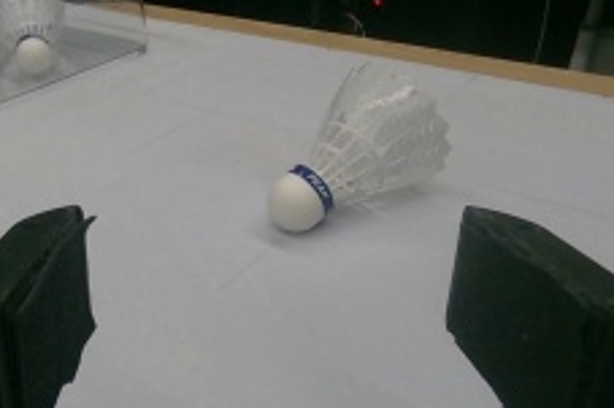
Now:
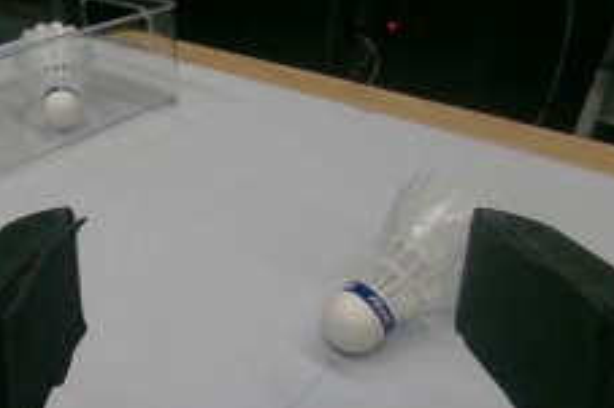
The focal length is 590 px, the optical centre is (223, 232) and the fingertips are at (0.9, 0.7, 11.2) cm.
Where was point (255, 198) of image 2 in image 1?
[216, 121]
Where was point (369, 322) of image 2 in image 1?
[309, 201]
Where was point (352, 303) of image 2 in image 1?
[295, 184]
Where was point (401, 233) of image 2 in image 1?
[337, 119]
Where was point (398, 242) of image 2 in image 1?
[334, 127]
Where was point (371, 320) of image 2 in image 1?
[312, 198]
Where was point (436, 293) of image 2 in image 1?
[370, 172]
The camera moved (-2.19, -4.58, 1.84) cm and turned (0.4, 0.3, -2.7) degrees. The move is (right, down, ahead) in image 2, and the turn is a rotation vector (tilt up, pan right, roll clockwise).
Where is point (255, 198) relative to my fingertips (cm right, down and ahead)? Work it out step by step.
Same point in image 1: (216, 121)
Lens distortion: small
Without the rotation = (216, 121) rotated by (-0.4, -0.3, 2.7) degrees = (218, 125)
Disparity in y = 125 - 198 = -73 px
Pixels from centre = 125 - 232 = -107 px
Depth = (focal length * move down - pixels from centre * move ahead) / disparity = (590 * (-4.58) - (-107) * 1.84) / (-73) = (-2702.2 - (-196.88)) / (-73) = -2505.32 / (-73) = 34.3 cm
Right of the camera = (x - centre x) * depth / focal length = (255 - 223) * 34.3 / 590 = 1.9 cm
Down from the camera = (y - centre y) * depth / focal length = (198 - 232) * 34.3 / 590 = -2.0 cm
From the fingertips = (right, down, depth) - fingertips = (1.9, -2.0, 34.3) - (0.9, 0.7, 11.2) = (1.0, -2.7, 23.1) cm
Between the fingers? no
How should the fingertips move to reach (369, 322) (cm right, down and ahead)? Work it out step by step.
Same point in image 1: (309, 201)
Lens distortion: small
Without the rotation = (309, 201) rotated by (-0.4, -0.3, 2.7) degrees = (307, 209)
Disparity in y = 209 - 322 = -113 px
Pixels from centre = 209 - 232 = -23 px
Depth = (focal length * move down - pixels from centre * move ahead) / disparity = (590 * (-4.58) - (-23) * 1.84) / (-113) = (-2702.2 - (-42.32)) / (-113) = -2659.88 / (-113) = 23.5 cm
Right of the camera = (x - centre x) * depth / focal length = (369 - 223) * 23.5 / 590 = 5.8 cm
Down from the camera = (y - centre y) * depth / focal length = (322 - 232) * 23.5 / 590 = 3.6 cm
From the fingertips = (right, down, depth) - fingertips = (5.8, 3.6, 23.5) - (0.9, 0.7, 11.2) = (4.9, 2.9, 12.3) cm
Between the fingers? no
